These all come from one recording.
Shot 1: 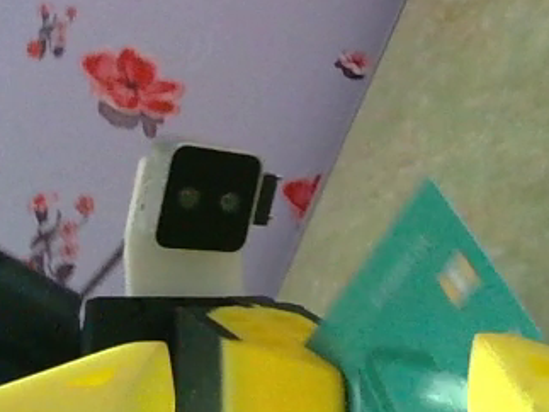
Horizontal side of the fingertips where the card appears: right
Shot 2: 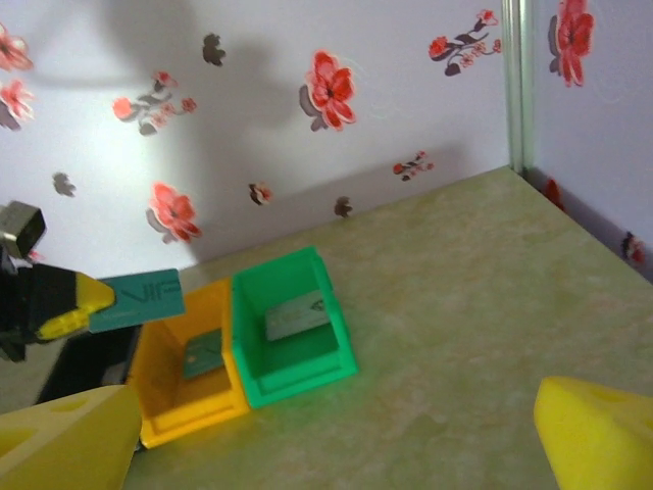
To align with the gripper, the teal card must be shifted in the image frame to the right.
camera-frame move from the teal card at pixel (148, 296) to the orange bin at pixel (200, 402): 42mm right, 117mm down and 28mm forward
